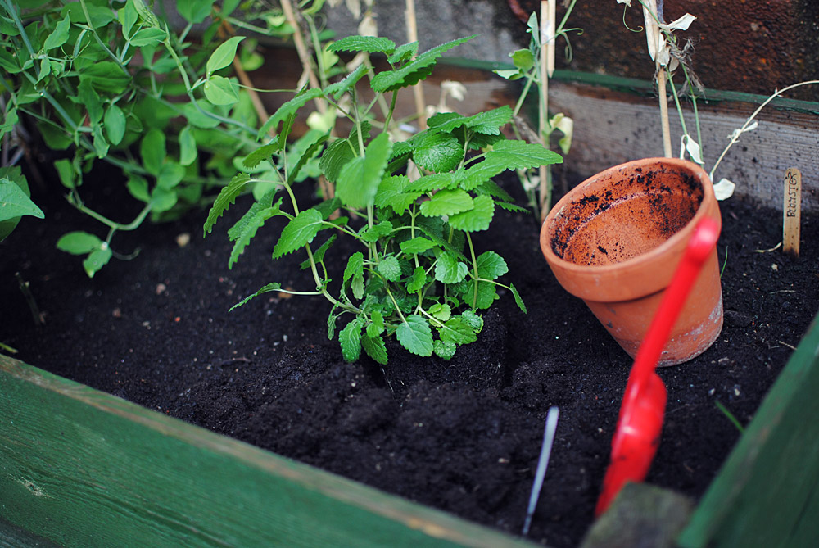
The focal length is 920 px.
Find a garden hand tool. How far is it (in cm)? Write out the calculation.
Location: (646, 377)
Edge pixels: (599, 514), (703, 219)
Size in the image = sqrt((703 - 599)^2 + (514 - 219)^2) = 313 px
Actual size ≈ 20.9 cm
Distance from the camera = focal length * actual size / size in the image = 920 * 20.9 / 313 = 61.4 cm
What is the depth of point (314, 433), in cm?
72.4
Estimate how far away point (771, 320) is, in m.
0.779
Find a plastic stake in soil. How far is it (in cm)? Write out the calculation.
Location: (542, 464)
Edge pixels: (524, 535), (555, 407)
Size in the image = sqrt((555 - 524)^2 + (535 - 407)^2) = 132 px
Actual size ≈ 8.7 cm
Distance from the camera = focal length * actual size / size in the image = 920 * 8.7 / 132 = 60.6 cm
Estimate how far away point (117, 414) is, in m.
0.658
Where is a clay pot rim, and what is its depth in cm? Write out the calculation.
Location: (646, 255)
Edge pixels: (545, 254), (712, 185)
Size in the image = sqrt((712 - 545)^2 + (254 - 185)^2) = 181 px
Actual size ≈ 13.5 cm
Distance from the camera = focal length * actual size / size in the image = 920 * 13.5 / 181 = 68.6 cm
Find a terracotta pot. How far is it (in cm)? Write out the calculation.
Location: (637, 250)
Edge pixels: (604, 171), (683, 361)
Size in the image = sqrt((683 - 604)^2 + (361 - 171)^2) = 206 px
Actual size ≈ 16.8 cm
Distance from the camera = focal length * actual size / size in the image = 920 * 16.8 / 206 = 75.0 cm
